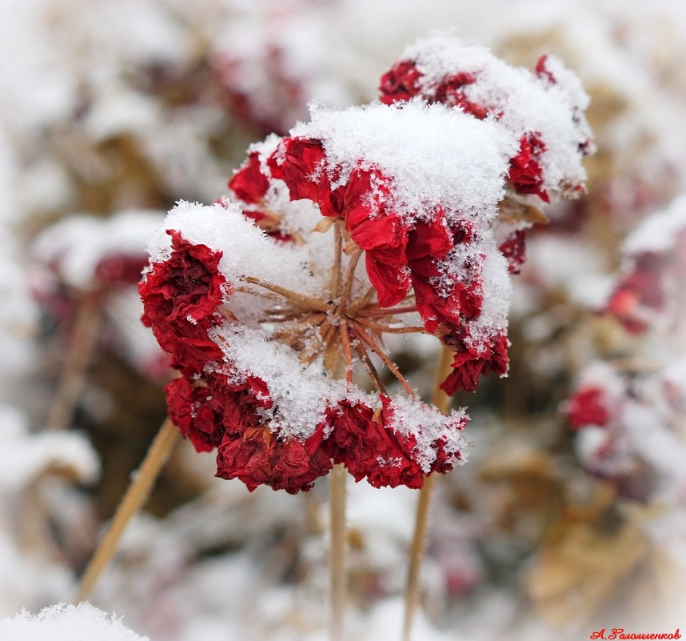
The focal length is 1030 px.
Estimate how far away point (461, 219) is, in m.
0.21
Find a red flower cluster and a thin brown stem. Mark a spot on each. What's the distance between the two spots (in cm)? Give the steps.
Red flower cluster: pixel (250, 396), depth ≈ 21.8 cm
Thin brown stem: pixel (129, 506), depth ≈ 26.9 cm
Gap across the image ≈ 4.9 cm
Depth gap = 26.9 − 21.8 = 5.1 cm
Distance = √(gap across the image² + depth gap²) = √(4.9² + 5.1²) = 7.1 cm
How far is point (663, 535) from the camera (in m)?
0.39
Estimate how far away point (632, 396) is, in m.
0.36
